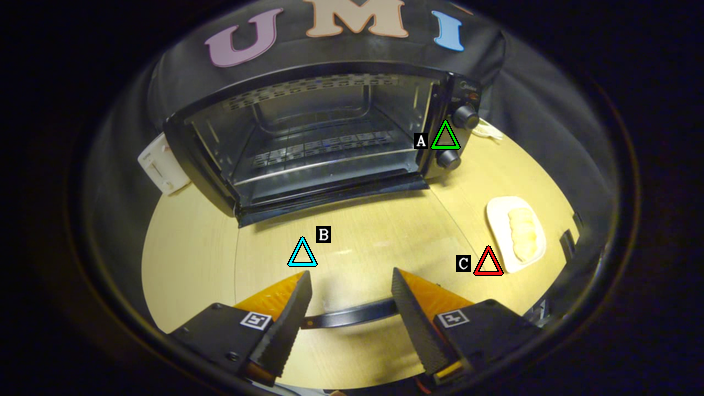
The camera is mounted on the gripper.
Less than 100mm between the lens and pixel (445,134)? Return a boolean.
False
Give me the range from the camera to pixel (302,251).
Roughly 211mm.
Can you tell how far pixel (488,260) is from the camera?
Roughly 184mm.
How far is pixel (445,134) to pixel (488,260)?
Roughly 197mm.
